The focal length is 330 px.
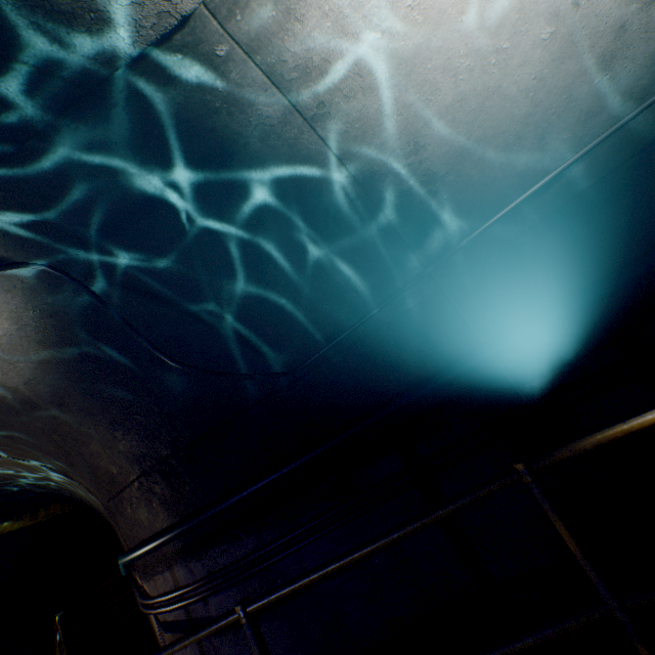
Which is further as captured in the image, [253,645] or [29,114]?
[29,114]

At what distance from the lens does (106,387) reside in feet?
9.61

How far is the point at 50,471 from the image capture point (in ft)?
15.1

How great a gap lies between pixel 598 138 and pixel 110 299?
3.62 meters

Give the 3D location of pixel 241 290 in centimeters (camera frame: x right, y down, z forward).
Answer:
(-72, -31, 274)

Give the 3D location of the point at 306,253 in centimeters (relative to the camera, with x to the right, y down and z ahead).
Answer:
(-17, -60, 267)

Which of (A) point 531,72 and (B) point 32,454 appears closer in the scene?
(A) point 531,72

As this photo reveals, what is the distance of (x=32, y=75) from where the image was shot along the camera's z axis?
1509mm

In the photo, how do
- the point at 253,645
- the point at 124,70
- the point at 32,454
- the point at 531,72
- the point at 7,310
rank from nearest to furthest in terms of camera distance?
the point at 253,645
the point at 124,70
the point at 531,72
the point at 7,310
the point at 32,454

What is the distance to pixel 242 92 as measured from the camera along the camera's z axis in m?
2.01

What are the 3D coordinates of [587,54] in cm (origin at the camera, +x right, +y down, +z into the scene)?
(159, -166, 200)

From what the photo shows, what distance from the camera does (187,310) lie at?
275 cm

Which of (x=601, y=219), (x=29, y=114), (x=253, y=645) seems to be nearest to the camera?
(x=253, y=645)

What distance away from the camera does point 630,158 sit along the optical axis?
6.93 ft

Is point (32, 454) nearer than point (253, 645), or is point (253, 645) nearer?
point (253, 645)

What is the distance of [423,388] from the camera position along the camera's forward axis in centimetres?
260

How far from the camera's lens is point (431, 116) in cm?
223

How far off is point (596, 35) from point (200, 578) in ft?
16.1

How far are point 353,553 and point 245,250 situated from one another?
2131mm

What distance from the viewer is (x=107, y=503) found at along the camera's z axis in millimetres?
3676

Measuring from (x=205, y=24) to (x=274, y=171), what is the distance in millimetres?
829

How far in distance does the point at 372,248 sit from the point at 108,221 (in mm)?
1920

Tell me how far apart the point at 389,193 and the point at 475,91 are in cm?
81
